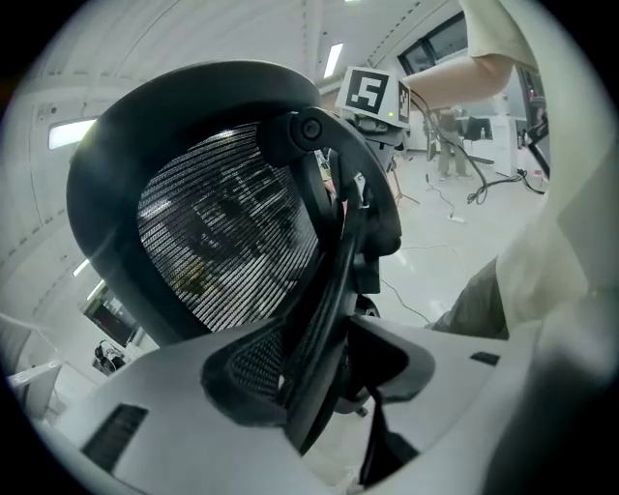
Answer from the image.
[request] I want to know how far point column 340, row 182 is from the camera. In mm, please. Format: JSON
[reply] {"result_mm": 247}
